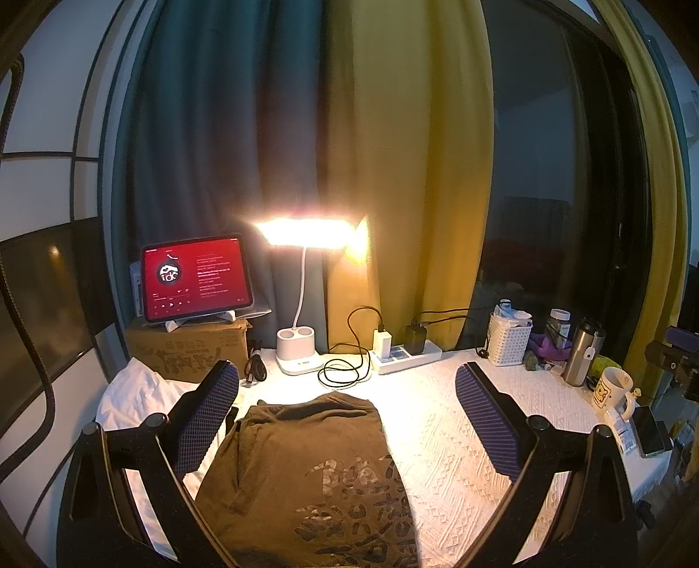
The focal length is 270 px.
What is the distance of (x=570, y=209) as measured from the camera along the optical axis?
586mm

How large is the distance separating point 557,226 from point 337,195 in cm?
65.7

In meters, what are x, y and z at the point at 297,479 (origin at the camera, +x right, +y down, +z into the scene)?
(-0.067, 0.261, 0.295)

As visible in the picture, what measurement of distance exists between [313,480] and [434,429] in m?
0.24

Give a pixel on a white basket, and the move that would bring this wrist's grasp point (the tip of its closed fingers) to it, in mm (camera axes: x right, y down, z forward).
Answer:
(509, 334), offset (401, 78, 439)

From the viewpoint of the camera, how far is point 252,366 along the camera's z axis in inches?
21.99

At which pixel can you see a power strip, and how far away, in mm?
(404, 351), 649 mm

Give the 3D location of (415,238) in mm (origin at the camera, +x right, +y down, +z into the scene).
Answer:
(153, -113, 581)

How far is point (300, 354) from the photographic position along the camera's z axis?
628 mm

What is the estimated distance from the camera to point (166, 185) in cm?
49.7

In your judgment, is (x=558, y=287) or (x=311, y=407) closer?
(x=311, y=407)

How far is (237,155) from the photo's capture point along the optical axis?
481mm

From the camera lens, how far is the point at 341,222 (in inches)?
20.43

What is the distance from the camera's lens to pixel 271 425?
15.60 inches

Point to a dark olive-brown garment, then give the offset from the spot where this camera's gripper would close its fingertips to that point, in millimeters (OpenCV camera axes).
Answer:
[306,472], offset (-57, 223, 180)

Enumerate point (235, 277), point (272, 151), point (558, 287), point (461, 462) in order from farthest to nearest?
point (558, 287)
point (235, 277)
point (272, 151)
point (461, 462)

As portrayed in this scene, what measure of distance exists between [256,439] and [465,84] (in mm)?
763

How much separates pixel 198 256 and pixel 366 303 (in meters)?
0.40

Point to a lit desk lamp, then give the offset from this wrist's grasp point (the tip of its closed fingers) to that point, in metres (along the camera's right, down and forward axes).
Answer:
(301, 332), offset (-0.110, 0.072, 0.517)

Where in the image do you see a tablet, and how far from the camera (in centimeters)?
[194,277], 51.5 centimeters

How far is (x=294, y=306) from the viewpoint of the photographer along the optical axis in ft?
2.05

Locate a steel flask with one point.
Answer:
(583,351)

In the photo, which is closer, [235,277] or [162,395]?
[162,395]
